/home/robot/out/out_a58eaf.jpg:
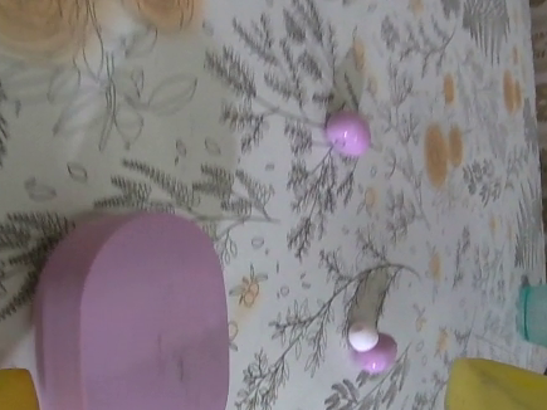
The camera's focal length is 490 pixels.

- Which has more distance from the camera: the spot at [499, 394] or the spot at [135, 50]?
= spot at [135, 50]
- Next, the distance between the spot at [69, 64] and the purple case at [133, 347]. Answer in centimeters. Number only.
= 6.7
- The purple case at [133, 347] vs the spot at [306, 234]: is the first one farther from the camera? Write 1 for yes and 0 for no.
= 0
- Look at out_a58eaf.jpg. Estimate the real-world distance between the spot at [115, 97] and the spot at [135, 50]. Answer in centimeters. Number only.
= 1.5
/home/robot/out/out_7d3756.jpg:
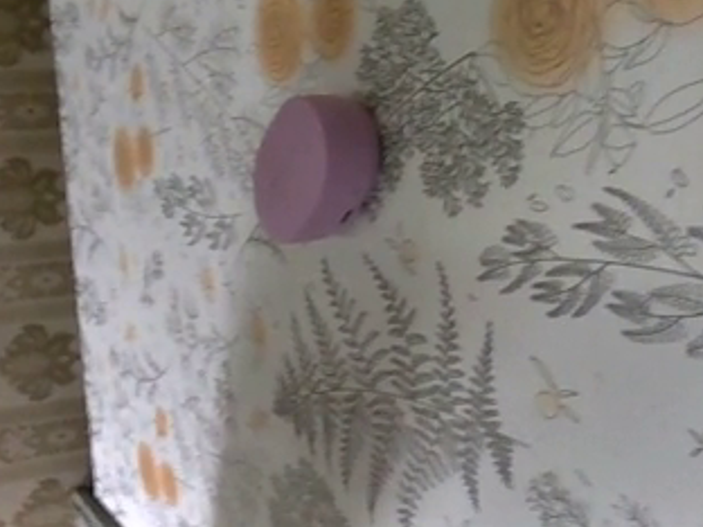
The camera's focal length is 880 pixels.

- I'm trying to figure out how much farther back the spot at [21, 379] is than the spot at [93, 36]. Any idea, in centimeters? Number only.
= 17.3
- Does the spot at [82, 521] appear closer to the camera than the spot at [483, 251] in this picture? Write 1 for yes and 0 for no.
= 0
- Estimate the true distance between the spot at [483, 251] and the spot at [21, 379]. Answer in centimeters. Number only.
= 58.5
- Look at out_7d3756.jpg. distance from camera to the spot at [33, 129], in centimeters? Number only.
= 72.4
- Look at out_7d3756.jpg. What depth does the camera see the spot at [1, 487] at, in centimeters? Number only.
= 73.6
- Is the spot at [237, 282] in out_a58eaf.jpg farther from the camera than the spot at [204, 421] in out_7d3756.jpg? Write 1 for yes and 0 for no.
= 0
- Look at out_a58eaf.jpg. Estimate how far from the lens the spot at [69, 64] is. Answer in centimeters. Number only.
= 11.3
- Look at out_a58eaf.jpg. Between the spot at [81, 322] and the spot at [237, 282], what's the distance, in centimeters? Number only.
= 7.5
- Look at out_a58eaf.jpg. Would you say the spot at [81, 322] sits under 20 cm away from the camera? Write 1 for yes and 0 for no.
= 1
